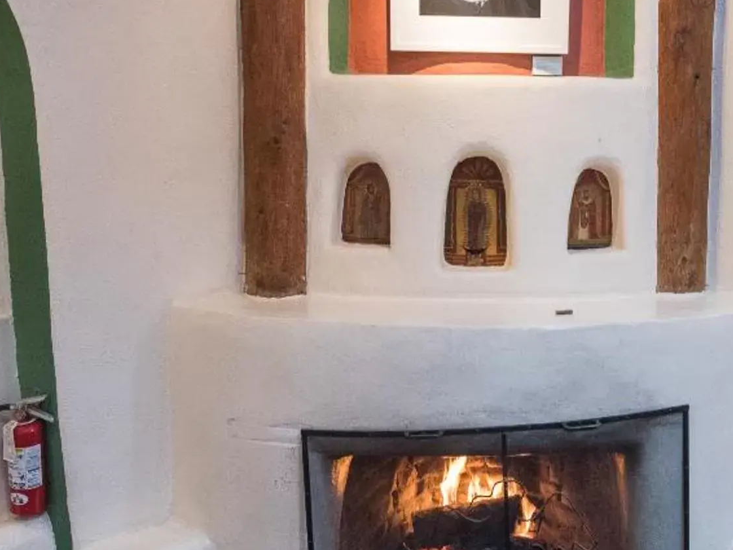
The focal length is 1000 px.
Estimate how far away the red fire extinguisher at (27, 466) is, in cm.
325.4
